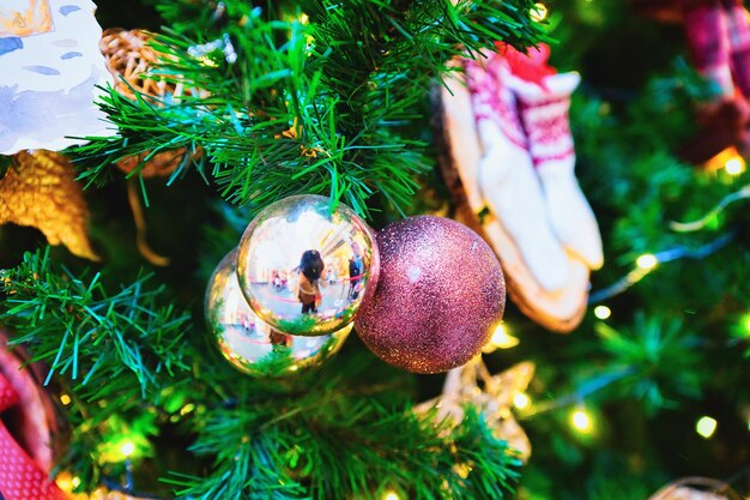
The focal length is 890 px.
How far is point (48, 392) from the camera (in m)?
0.364
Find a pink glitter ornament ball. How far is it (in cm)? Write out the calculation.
Pixel: (431, 295)
Edges: (409, 371), (454, 221)
Size in pixels = √((454 - 409)² + (371 - 221)²) = 157 px
Real size ≈ 5.9 cm
Distance = focal length × real size / size in pixels = 890 × 5.9 / 157 = 33.4 cm
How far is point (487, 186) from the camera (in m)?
0.410
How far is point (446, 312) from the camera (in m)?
0.331
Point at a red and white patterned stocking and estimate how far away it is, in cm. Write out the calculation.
Pixel: (513, 174)
Edges: (477, 61), (549, 289)
Size in pixels = √((549 - 477)² + (289 - 61)²) = 239 px
Real size ≈ 11.5 cm
Distance = focal length × real size / size in pixels = 890 × 11.5 / 239 = 42.8 cm
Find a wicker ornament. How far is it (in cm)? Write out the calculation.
Pixel: (144, 82)
Edges: (125, 30), (163, 176)
Size in pixels = √((163 - 125)² + (176 - 30)²) = 151 px
Real size ≈ 6.4 cm
Distance = focal length × real size / size in pixels = 890 × 6.4 / 151 = 37.7 cm
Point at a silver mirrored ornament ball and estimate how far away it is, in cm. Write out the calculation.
Pixel: (258, 333)
Edges: (206, 296), (313, 367)
Size in pixels = √((313 - 206)² + (367 - 296)²) = 128 px
Real size ≈ 5.3 cm
Distance = focal length × real size / size in pixels = 890 × 5.3 / 128 = 36.9 cm
